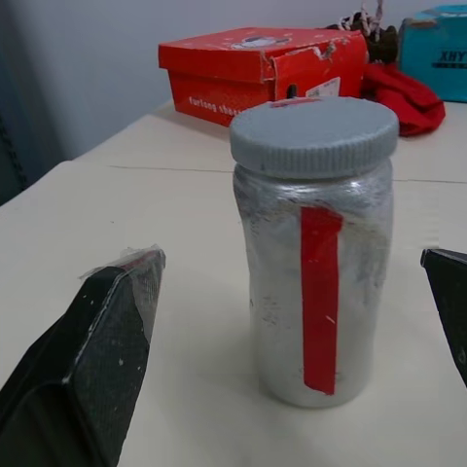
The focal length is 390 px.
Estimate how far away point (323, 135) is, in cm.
10.3
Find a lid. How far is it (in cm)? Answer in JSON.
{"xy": [313, 134], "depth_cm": 10.3}
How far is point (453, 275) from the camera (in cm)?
8.4
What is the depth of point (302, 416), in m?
0.146
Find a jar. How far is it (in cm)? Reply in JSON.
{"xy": [315, 253], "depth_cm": 11.2}
